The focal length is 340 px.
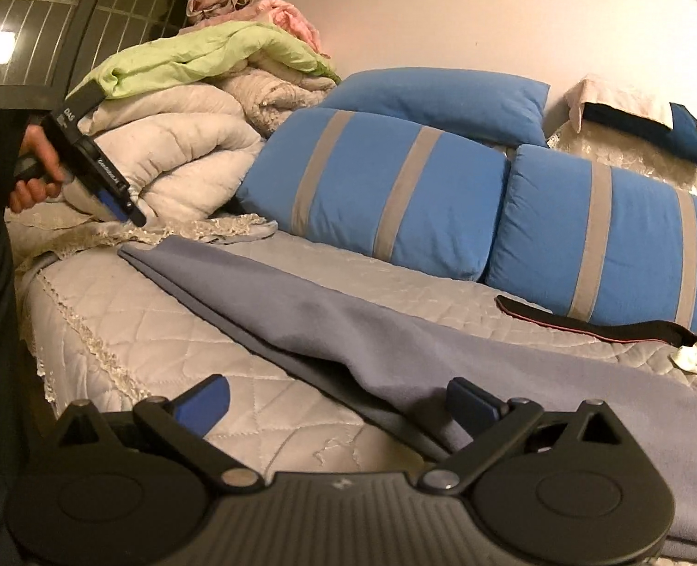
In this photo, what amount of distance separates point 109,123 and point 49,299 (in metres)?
0.45

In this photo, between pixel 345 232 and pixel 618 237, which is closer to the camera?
pixel 618 237

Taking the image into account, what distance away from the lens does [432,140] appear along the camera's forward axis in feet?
2.19

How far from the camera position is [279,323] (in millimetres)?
221

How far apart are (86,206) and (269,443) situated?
55.5 cm

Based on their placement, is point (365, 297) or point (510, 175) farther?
point (510, 175)

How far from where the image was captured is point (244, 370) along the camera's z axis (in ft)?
0.65

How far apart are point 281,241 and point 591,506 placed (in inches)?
27.01

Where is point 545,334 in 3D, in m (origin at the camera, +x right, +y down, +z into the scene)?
(0.273, 0.068, 0.416)

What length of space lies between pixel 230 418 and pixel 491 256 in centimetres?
56.3

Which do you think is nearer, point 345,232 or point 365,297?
point 365,297

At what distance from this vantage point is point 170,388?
0.567 feet

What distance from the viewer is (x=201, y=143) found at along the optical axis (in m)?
0.65

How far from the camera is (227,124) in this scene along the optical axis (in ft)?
2.24

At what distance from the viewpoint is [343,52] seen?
1.07 metres

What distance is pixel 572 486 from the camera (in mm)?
45

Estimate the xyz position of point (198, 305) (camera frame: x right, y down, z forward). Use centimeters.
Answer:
(-12.5, 1.8, 26.6)

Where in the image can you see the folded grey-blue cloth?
(366,334)
